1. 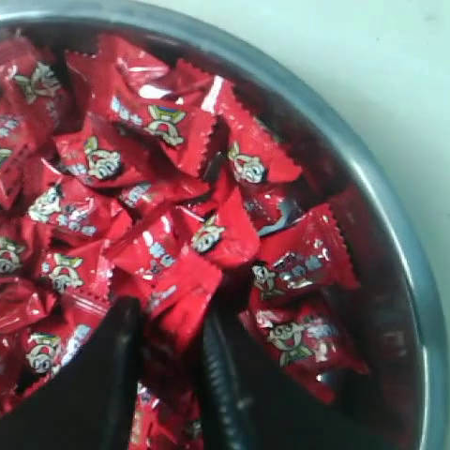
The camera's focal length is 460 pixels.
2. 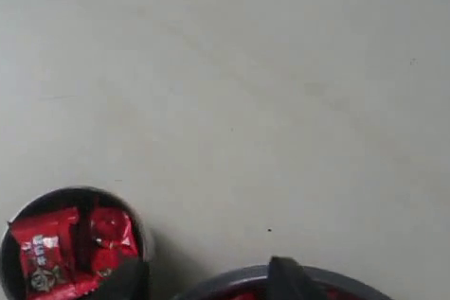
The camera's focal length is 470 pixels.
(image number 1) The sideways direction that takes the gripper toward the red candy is right.
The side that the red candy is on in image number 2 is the left.
